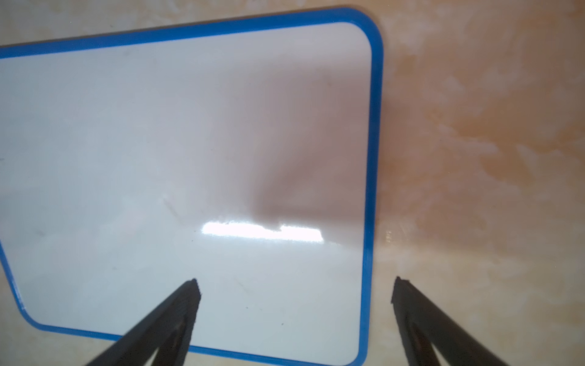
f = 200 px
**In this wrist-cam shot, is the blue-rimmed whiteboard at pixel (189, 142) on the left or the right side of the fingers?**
Left.

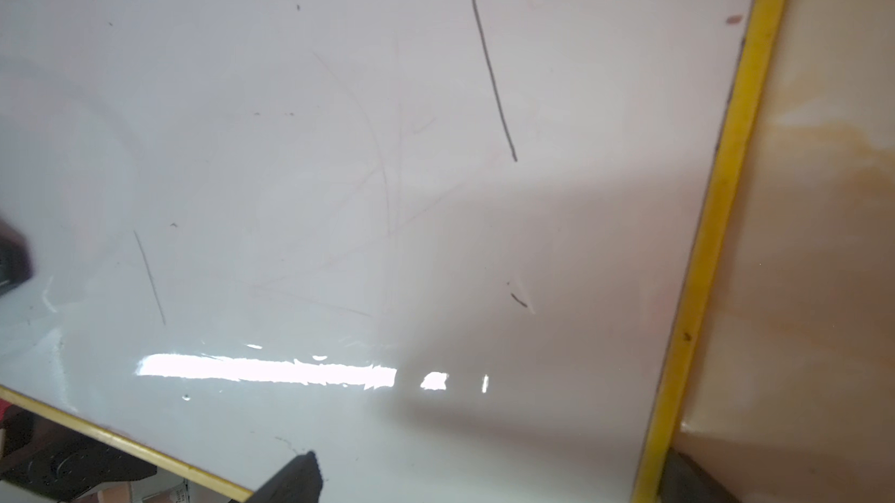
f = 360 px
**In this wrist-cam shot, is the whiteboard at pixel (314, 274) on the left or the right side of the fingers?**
Left.

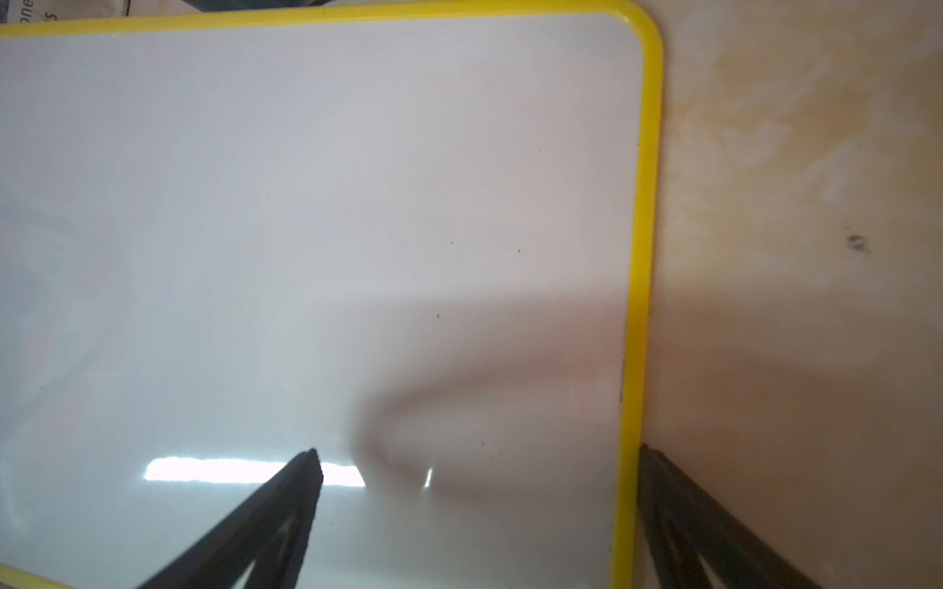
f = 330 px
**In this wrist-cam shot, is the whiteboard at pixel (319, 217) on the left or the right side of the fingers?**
Left.

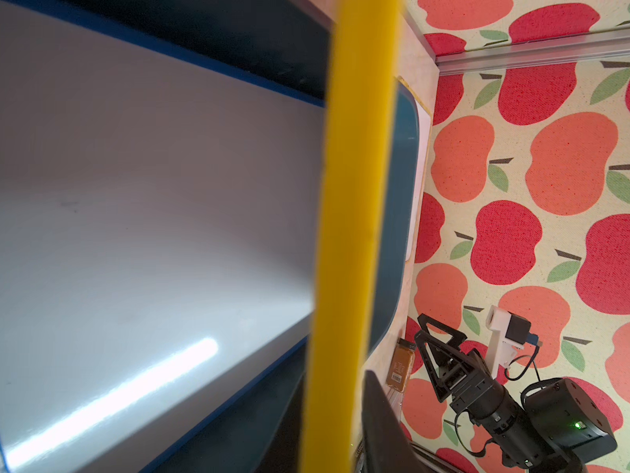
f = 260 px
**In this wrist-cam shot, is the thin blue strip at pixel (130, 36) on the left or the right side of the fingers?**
Left.

